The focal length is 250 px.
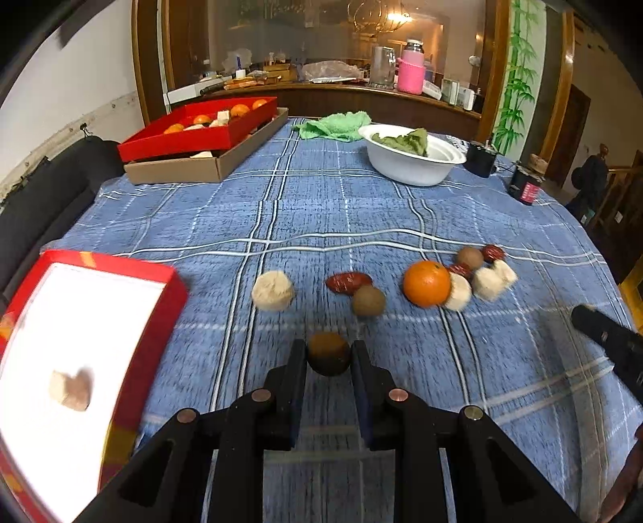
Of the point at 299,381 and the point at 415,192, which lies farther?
the point at 415,192

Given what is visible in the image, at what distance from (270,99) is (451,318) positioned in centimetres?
50.9

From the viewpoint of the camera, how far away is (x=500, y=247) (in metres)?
0.223

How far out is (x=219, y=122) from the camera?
0.301m

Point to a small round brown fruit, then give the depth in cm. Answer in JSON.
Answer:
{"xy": [328, 353], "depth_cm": 11.1}

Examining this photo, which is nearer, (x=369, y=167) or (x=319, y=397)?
(x=319, y=397)

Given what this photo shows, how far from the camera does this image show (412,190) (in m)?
0.284

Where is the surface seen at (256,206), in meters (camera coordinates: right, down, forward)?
(-0.070, -0.083, 0.247)

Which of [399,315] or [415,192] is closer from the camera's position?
[399,315]

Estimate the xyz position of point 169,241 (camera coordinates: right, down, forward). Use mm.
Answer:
(-155, -44, 212)

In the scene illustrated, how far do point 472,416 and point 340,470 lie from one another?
0.257ft

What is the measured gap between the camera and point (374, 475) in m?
0.100

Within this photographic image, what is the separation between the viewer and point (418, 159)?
0.244 metres

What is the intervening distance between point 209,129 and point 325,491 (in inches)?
15.44

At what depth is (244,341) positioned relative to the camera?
5.90 inches

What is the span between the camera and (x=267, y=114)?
0.378 meters

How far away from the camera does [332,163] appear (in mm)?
323

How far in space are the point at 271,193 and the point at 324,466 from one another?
0.263m
